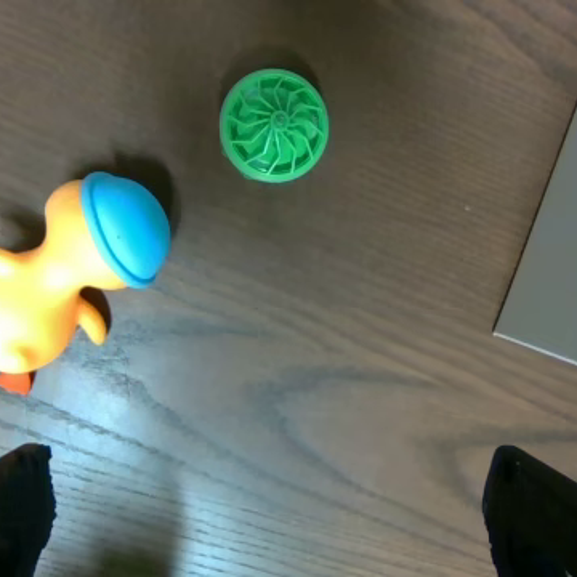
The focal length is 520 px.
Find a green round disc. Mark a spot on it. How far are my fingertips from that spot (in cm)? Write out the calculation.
Where the fingertips would meet: at (256, 474), depth ≈ 9.5 cm
Green round disc: at (274, 124), depth ≈ 23.8 cm
Forward = object depth - fingertip depth = 23.8 - 9.5 = 14.3 cm
Right of the fingertips ≈ 0.7 cm
Down from the fingertips ≈ -10.9 cm
Total distance = sqrt(forward^2 + right^2 + down^2) = sqrt(14.3^2 + 0.7^2 + (-10.9)^2) = 18.0 cm
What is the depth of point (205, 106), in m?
0.260
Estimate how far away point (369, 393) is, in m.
0.292
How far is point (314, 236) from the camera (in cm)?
27.6
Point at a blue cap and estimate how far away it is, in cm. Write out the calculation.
Position in the image: (129, 229)
Opposite edges: (102, 172), (155, 278)
Apparent size = sqrt((155 - 102)^2 + (278 - 172)^2) = 119 px
Real size ≈ 5.0 cm
Depth = focal length * real size / apparent size = 520 * 5.0 / 119 = 21.8 cm
